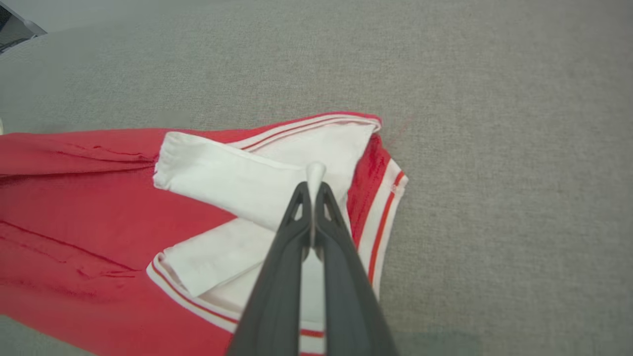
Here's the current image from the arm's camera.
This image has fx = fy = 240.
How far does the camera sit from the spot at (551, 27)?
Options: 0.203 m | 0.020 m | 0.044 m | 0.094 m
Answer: 0.203 m
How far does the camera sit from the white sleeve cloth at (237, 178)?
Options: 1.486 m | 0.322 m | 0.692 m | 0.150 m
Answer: 0.150 m
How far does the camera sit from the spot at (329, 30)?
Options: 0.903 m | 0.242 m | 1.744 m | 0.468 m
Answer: 0.242 m
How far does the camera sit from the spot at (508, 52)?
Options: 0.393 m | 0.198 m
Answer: 0.198 m
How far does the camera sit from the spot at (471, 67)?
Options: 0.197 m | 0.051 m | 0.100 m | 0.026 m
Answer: 0.197 m
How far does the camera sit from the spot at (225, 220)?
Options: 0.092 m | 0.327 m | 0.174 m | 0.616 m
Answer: 0.174 m
